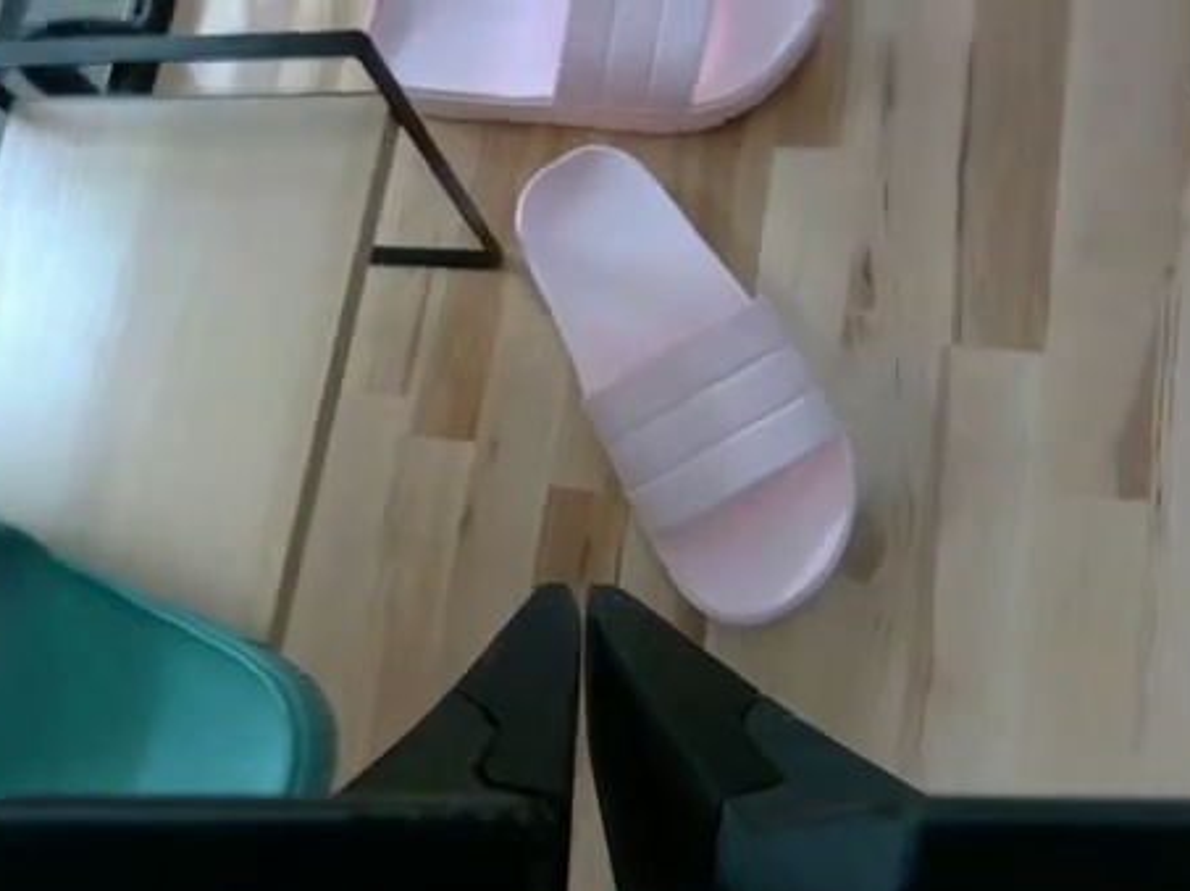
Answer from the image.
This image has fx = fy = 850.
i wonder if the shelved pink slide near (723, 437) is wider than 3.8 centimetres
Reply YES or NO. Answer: YES
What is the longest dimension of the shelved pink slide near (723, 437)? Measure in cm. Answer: 24.6 centimetres
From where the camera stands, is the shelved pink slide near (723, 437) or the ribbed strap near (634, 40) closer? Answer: the shelved pink slide
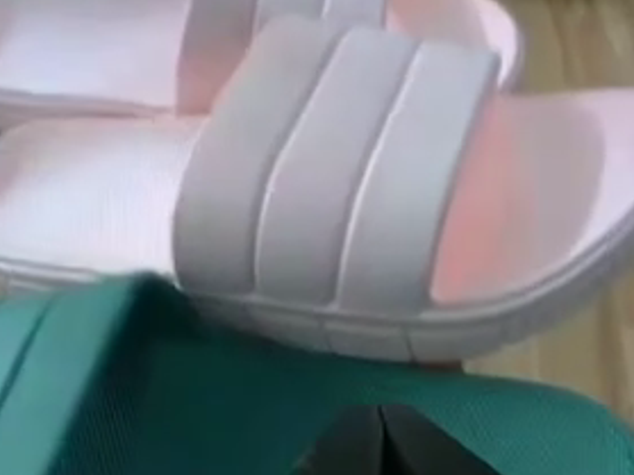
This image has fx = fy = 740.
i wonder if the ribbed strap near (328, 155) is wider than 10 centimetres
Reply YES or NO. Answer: NO
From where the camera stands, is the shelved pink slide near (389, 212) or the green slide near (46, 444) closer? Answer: the green slide
